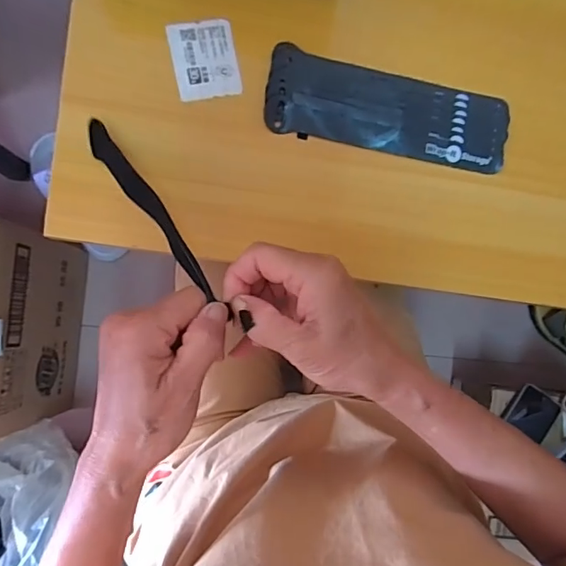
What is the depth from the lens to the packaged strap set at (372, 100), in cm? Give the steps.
Edge pixels: (265, 86), (508, 134)
Real span across the view ≈ 20.2 cm
Span in pixels = √((508 - 265)² + (134 - 86)²) = 248 px
Focal length ≈ 480 px
Distance = focal length × real span / span in pixels = 480 × 20.2 / 248 = 39.1 cm
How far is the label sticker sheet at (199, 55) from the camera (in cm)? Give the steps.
Edge pixels: (195, 22), (211, 99)
Real span across the view ≈ 6.2 cm
Span in pixels = √((211 - 195)² + (99 - 22)²) = 79 px
Distance = focal length × real span / span in pixels = 480 × 6.2 / 79 = 37.7 cm
